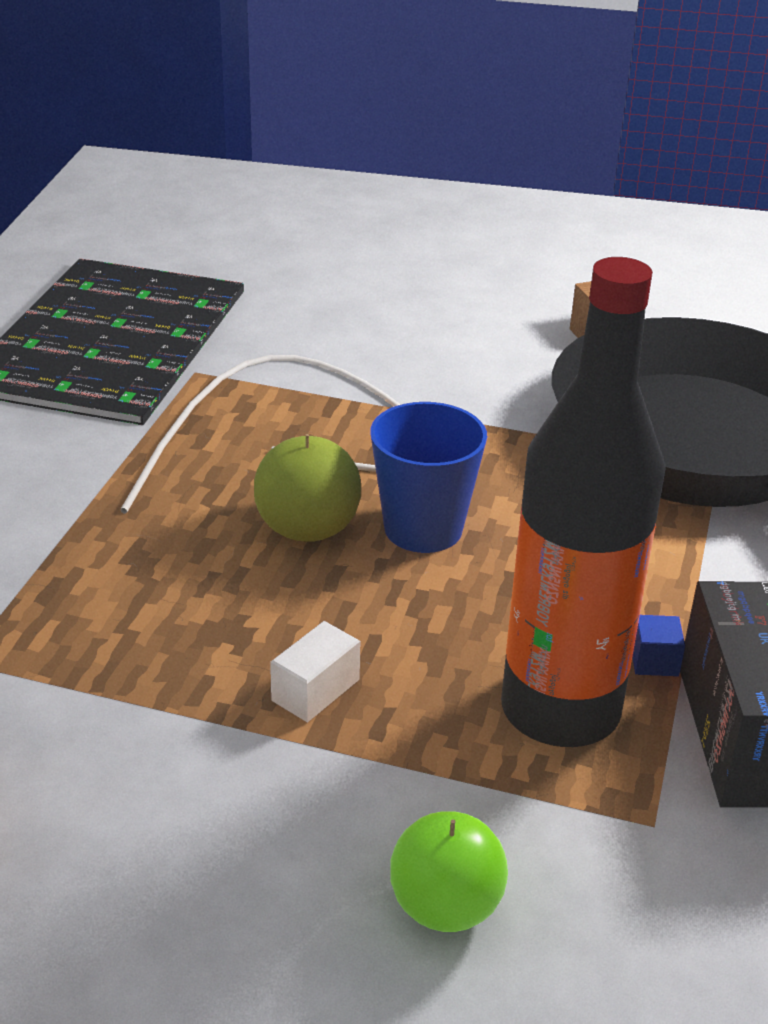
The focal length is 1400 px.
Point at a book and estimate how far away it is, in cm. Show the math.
Pixel: (110, 339)
Edges: (11, 326), (196, 354)
Span in the image = √((196 − 11)² + (354 − 326)²) = 187 px
Actual span ≈ 17.0 cm
Distance from the camera = focal length × actual span / span in the image = 1400 × 17.0 / 187 = 127.3 cm
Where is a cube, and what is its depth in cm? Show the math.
Pixel: (658, 646)
Edges: (657, 675), (660, 616)
Span in the image = √((660 − 657)² + (675 − 616)²) = 59 px
Actual span ≈ 3.8 cm
Distance from the camera = focal length × actual span / span in the image = 1400 × 3.8 / 59 = 90.2 cm
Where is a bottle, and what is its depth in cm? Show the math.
Pixel: (586, 529)
Edges: (523, 494), (657, 509)
Span in the image = √((657 − 523)² + (509 − 494)²) = 135 px
Actual span ≈ 7.4 cm
Distance from the camera = focal length × actual span / span in the image = 1400 × 7.4 / 135 = 76.7 cm
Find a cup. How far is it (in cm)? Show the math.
Pixel: (426, 490)
Edges: (399, 546), (436, 402)
Span in the image = √((436 − 399)² + (546 − 402)²) = 149 px
Actual span ≈ 10.6 cm
Distance from the camera = focal length × actual span / span in the image = 1400 × 10.6 / 149 = 99.6 cm
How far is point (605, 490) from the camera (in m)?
0.740
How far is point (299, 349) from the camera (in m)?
1.233
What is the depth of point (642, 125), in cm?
212.3
